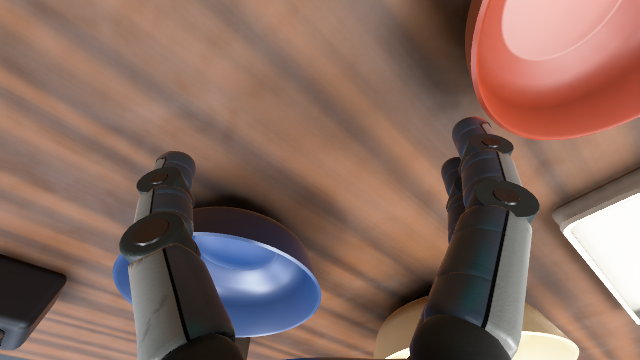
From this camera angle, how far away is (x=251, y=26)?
134 millimetres

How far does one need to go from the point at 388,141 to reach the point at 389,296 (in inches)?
8.26

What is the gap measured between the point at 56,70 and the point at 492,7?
227 mm

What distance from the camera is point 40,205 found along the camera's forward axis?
212 millimetres

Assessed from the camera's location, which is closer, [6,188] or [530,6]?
[530,6]

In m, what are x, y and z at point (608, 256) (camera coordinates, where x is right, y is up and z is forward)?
(0.276, -0.073, 0.254)

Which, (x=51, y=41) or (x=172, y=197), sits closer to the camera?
(x=172, y=197)

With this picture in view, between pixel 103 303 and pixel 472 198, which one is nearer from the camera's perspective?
pixel 472 198

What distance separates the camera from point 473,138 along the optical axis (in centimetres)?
9.3

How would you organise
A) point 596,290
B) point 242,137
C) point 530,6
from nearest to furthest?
point 530,6, point 242,137, point 596,290

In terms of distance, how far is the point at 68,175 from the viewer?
0.193m

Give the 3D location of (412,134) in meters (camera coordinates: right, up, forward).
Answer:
(0.061, 0.030, 0.174)

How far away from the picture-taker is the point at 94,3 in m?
0.127

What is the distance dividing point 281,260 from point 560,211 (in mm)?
234

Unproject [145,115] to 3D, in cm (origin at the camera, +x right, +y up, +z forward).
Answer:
(-10.8, 4.0, 16.4)

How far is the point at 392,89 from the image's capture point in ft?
0.508

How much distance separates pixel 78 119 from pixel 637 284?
530 mm

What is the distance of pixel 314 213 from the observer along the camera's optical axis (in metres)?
0.220

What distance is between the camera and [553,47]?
0.442 feet

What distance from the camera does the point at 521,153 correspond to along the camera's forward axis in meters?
0.183

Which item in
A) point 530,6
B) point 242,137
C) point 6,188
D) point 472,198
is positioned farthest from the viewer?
point 6,188

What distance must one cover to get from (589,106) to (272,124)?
168mm

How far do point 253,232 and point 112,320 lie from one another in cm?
32.2
